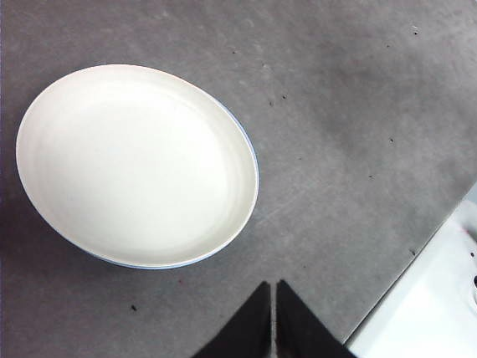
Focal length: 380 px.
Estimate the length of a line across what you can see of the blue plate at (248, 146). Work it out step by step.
Physical size ~ 20.1 cm
Edges: (26, 111), (247, 222)
Size in pixels = sqrt((247 - 26)**2 + (222 - 111)**2) = 247 px
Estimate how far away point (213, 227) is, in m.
0.36
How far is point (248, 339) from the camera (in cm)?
8.5
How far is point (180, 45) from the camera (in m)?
0.45
